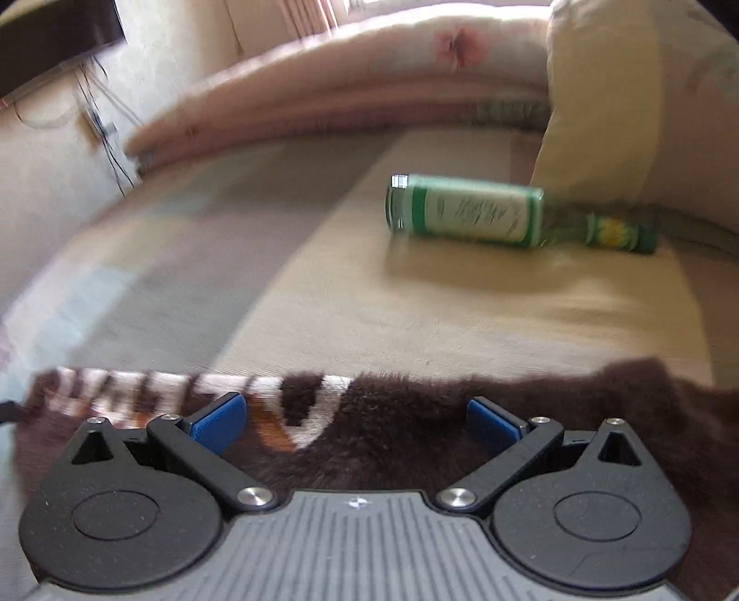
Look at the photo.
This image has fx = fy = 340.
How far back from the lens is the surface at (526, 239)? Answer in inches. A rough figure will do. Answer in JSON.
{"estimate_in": 9}
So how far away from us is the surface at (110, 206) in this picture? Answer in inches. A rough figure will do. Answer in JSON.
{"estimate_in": 28}
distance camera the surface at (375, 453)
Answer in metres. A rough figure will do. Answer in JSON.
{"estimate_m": 0.14}
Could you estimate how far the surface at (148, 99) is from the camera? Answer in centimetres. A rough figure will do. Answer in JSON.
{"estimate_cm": 128}
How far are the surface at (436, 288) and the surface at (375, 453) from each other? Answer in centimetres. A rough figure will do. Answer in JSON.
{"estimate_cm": 12}
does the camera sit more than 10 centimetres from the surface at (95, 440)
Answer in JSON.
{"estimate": false}
